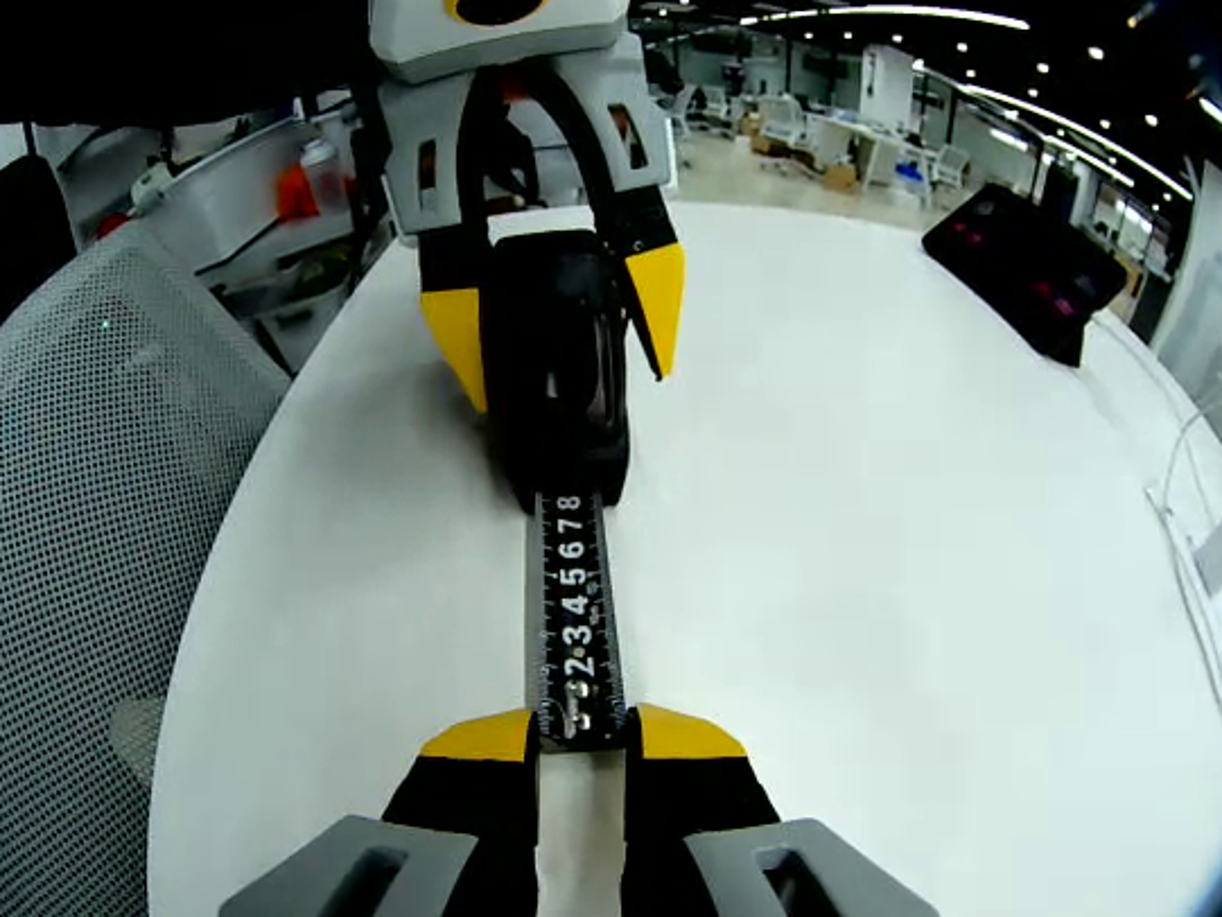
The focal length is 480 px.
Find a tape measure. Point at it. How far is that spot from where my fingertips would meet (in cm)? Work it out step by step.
Where the fingertips would meet: pixel (596, 690), depth ≈ 12.5 cm
Tape measure: pixel (581, 705), depth ≈ 11.8 cm
Forward = object depth - fingertip depth = 11.8 - 12.5 = -0.7 cm
Right of the fingertips ≈ -0.4 cm
Down from the fingertips ≈ 0.1 cm
Total distance = √(forward² + right² + down²) = √((-0.7)² + (-0.4)² + 0.1²) = 0.8 cm
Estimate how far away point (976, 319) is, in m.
0.292
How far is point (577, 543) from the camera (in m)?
0.158
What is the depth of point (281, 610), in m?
0.152
